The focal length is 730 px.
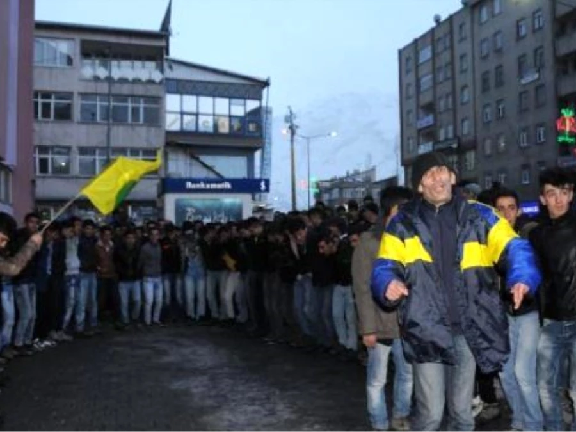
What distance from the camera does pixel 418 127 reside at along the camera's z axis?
74.6 metres

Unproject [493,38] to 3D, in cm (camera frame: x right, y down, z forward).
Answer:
(1721, -1487, 6137)

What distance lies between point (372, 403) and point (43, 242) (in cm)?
797

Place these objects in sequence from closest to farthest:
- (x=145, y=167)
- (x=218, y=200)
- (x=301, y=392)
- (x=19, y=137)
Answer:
(x=301, y=392), (x=145, y=167), (x=19, y=137), (x=218, y=200)

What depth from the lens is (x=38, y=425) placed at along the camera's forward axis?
23.0 ft

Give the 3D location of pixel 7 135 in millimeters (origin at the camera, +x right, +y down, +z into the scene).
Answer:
(-7478, -2149, 19471)

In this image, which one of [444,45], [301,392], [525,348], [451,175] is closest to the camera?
[451,175]

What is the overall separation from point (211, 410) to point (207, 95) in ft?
166

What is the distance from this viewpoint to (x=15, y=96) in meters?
22.0

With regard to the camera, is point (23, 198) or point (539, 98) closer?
point (23, 198)

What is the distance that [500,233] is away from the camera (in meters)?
4.28

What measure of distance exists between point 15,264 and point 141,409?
218 cm

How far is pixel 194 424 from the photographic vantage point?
6.97 m

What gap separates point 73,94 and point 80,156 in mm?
4194

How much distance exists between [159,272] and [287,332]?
13.1 feet

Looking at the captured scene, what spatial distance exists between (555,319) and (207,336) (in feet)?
29.6

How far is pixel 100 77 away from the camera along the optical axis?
49.5 metres

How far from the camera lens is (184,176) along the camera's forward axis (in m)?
53.7

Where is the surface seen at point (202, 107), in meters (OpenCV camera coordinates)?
(-6.56, -8.35, 56.11)

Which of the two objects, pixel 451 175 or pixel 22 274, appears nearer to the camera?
pixel 451 175

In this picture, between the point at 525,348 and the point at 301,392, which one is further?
the point at 301,392

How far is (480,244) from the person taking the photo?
14.0 ft

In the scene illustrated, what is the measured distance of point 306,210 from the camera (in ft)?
45.5
